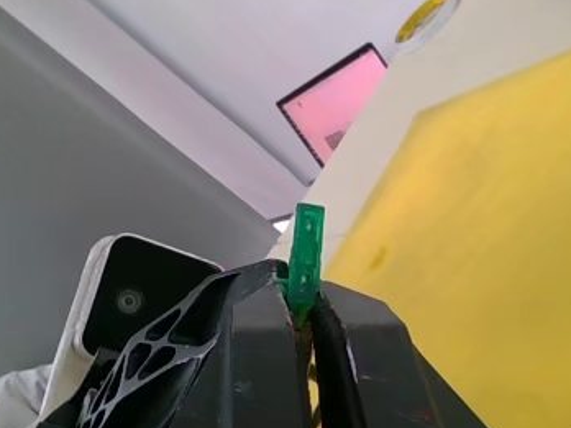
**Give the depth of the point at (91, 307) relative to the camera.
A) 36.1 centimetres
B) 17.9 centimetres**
B)

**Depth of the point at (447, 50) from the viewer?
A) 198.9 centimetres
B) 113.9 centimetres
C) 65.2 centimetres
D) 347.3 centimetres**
C)

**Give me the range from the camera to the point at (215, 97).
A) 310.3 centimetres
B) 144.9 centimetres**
B)

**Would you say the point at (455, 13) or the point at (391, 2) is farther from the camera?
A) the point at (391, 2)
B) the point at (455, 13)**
A)

